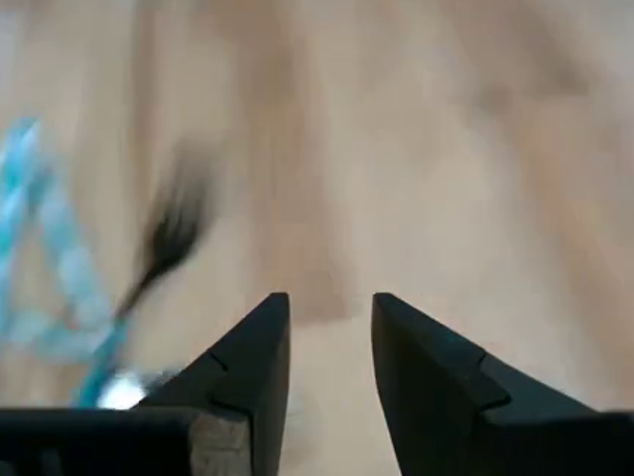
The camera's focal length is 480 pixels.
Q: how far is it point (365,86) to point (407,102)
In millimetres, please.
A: Roughly 28 mm
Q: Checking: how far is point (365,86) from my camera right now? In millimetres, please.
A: Roughly 293 mm
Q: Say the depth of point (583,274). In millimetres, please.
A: Roughly 229 mm
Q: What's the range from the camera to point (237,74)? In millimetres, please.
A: Roughly 299 mm
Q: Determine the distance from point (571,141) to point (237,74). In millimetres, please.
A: Roughly 199 mm
